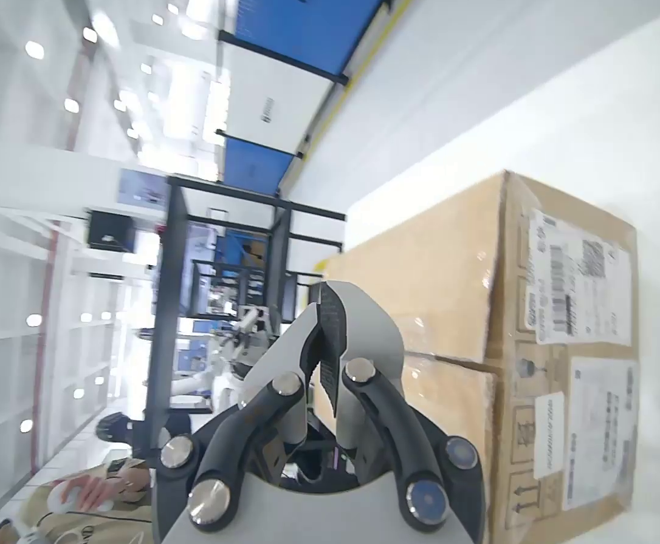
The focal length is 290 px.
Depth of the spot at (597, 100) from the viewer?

267 millimeters.

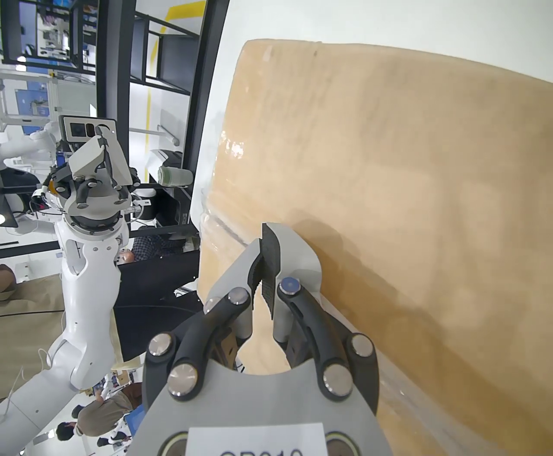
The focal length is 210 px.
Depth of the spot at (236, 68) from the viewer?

139 millimeters.

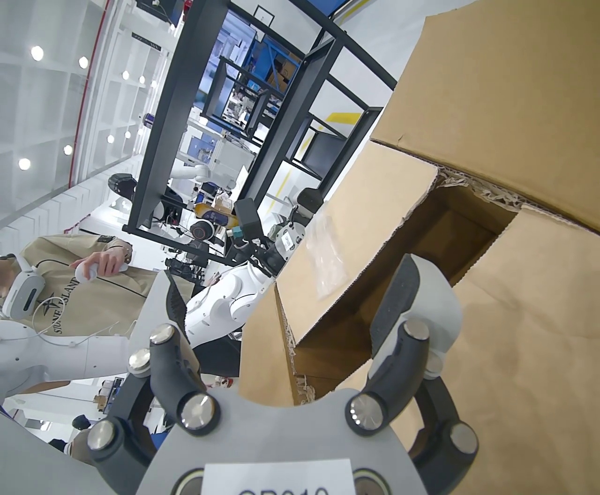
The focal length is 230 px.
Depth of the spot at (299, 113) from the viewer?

662 millimeters.

